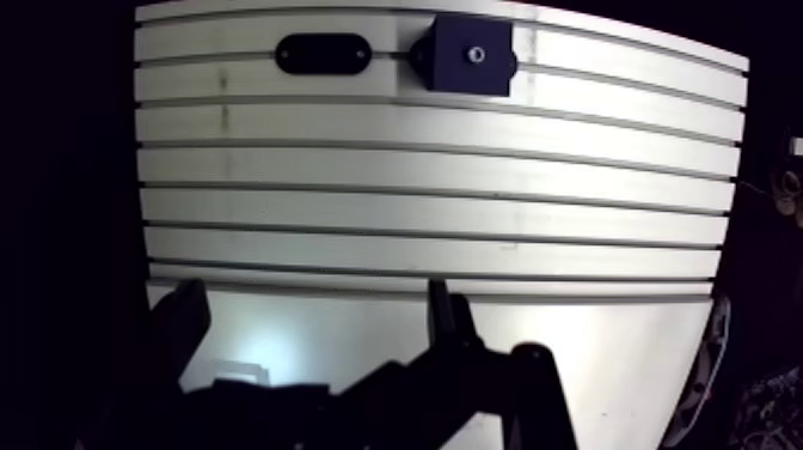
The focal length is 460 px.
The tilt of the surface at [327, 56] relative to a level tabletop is 3°.
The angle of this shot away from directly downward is 15°.
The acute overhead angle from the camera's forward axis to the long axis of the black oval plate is 83°.
